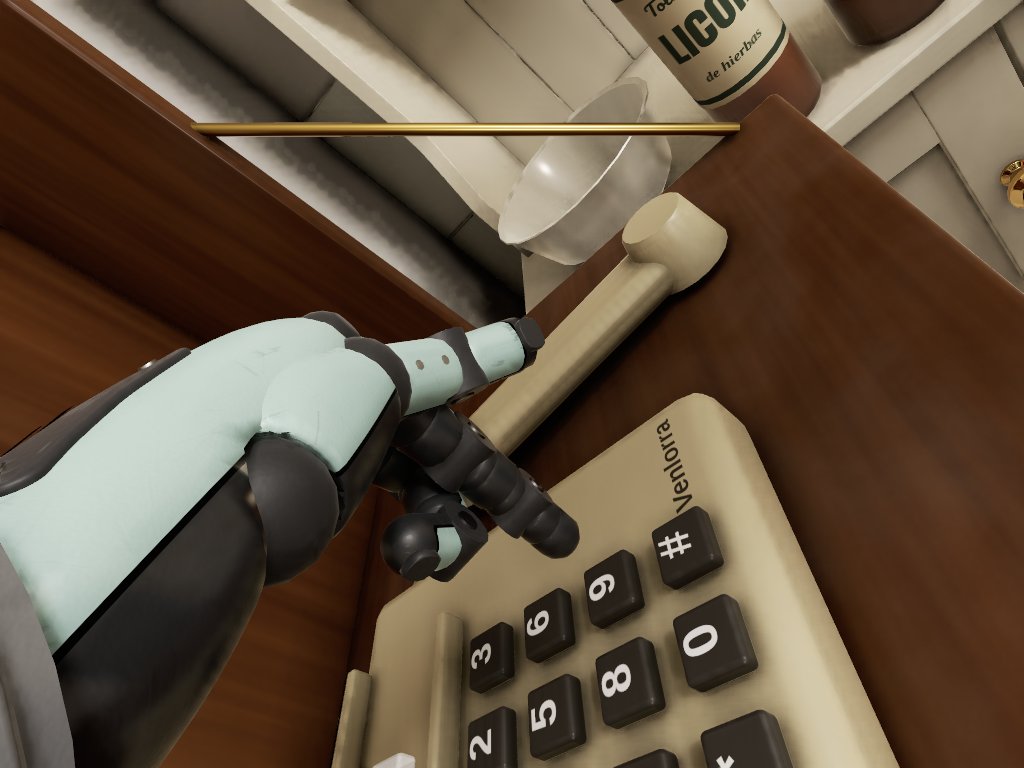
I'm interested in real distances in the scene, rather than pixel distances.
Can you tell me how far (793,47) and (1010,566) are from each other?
1.293 ft

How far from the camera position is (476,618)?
0.892 feet

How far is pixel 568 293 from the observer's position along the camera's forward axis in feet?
1.507

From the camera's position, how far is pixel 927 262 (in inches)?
9.64

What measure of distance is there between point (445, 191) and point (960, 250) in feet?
2.535

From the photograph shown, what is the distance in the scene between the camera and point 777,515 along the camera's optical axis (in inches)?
8.39

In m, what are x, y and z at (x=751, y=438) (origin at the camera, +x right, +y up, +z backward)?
(0.100, -0.023, -0.264)

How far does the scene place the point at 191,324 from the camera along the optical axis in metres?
0.476

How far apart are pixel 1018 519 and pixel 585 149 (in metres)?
0.529

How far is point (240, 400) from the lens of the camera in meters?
0.079

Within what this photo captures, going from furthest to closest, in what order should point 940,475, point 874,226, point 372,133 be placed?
1. point 372,133
2. point 874,226
3. point 940,475

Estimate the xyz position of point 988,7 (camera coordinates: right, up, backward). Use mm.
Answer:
(295, 233, -392)

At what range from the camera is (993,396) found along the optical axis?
0.657 ft

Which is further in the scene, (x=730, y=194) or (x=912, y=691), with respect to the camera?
(x=730, y=194)

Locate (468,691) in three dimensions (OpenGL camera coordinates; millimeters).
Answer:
(-17, -122, -251)

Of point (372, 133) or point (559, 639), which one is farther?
point (372, 133)

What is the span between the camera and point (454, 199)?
933 millimetres

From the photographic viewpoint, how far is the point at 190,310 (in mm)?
468

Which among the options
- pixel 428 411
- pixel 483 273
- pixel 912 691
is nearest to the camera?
pixel 428 411

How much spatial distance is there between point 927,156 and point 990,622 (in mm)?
422

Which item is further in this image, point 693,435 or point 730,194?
point 730,194

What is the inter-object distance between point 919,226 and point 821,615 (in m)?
0.167

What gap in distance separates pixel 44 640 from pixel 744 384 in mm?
275
